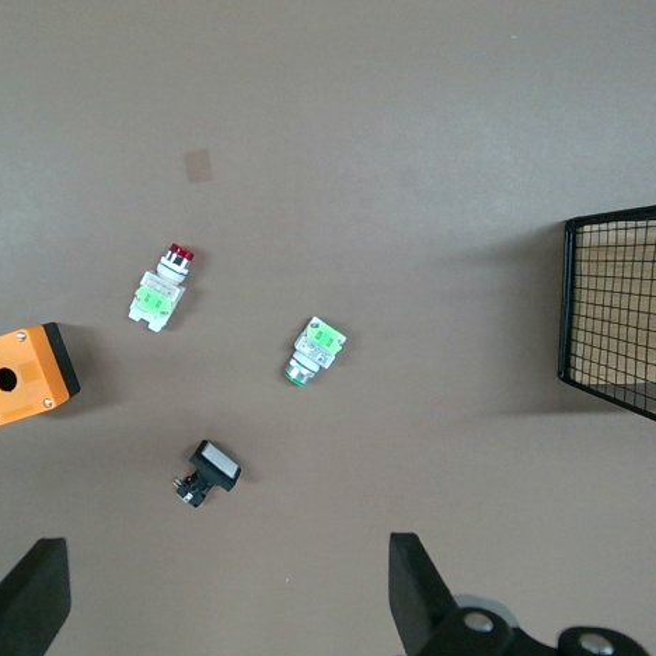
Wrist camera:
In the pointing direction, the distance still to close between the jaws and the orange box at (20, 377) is 32.3 centimeters.
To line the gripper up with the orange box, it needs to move 21.1 centimeters to the left.
